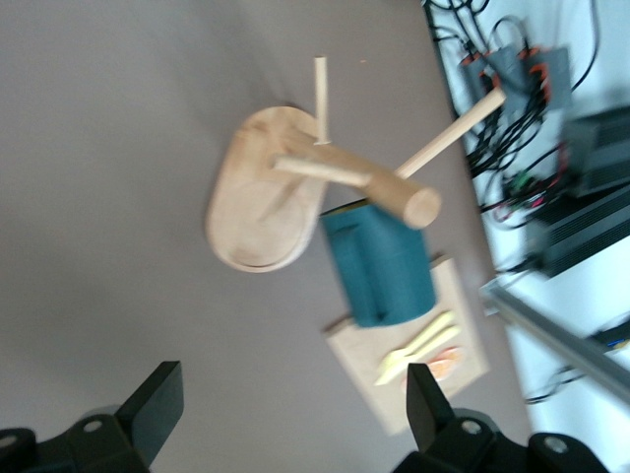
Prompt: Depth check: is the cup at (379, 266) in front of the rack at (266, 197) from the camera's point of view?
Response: Yep

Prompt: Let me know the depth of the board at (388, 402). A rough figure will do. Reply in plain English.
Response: Seen from the camera, the board at (388, 402) lies at a depth of 72 cm.

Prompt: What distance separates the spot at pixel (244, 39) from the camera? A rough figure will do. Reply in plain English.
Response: From the lens, the spot at pixel (244, 39) is about 41 cm away.

